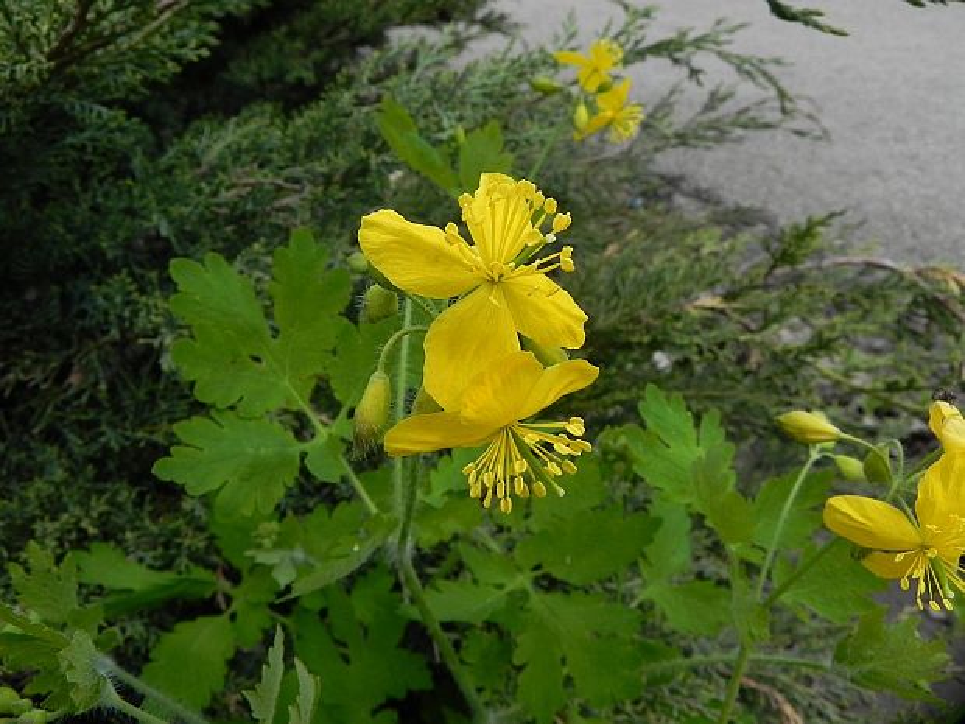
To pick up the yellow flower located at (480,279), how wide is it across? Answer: 19 millimetres
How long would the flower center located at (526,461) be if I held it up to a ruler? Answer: 13 millimetres
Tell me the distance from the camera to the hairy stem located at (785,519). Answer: 182 millimetres
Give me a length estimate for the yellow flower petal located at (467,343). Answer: 12 millimetres
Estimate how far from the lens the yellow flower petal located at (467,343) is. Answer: 139 millimetres
